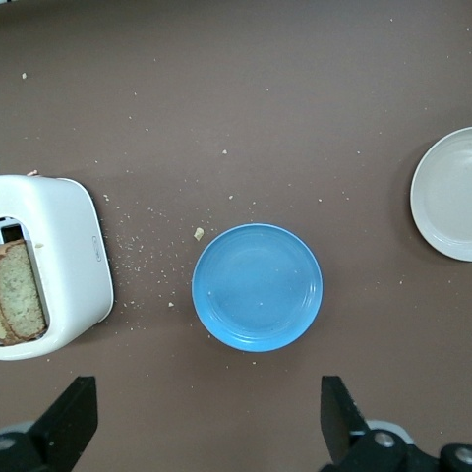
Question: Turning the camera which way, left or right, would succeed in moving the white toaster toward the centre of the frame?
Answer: Left

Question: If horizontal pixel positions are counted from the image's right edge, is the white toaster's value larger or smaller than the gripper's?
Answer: Larger

